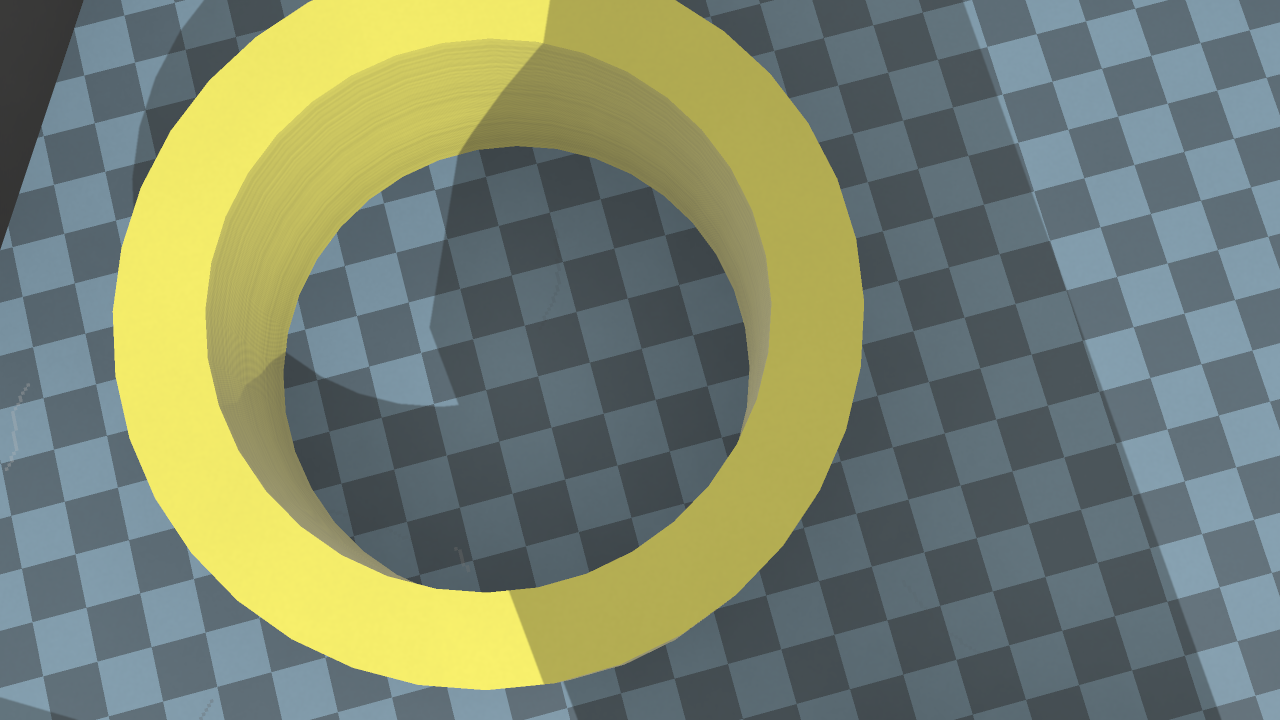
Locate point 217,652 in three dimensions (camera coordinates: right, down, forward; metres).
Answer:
(-0.067, 0.046, 0.259)

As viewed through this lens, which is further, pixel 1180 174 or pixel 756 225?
pixel 1180 174

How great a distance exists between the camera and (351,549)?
24.3 centimetres

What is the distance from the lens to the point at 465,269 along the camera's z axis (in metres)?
0.270

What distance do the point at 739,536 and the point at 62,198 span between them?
0.134 m

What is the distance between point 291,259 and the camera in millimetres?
258

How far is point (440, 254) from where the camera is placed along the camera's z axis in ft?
0.889

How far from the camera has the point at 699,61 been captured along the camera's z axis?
0.226m

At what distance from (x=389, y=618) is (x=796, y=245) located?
7.3 cm

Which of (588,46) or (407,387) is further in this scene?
(407,387)

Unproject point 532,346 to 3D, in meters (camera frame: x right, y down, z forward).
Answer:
(-0.018, -0.002, 0.268)

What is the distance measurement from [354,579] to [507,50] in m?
0.077

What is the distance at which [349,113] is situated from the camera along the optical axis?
0.777ft

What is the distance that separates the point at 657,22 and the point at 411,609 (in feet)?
0.284

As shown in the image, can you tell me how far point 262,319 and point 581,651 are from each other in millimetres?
78

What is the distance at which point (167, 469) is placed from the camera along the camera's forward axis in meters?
0.216

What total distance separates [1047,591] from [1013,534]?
1.0 cm

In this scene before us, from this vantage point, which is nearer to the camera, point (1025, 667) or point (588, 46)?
point (588, 46)

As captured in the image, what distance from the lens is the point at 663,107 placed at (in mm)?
230

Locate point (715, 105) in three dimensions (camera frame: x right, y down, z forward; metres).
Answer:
(0.010, -0.035, 0.225)

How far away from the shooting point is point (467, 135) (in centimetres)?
26.6
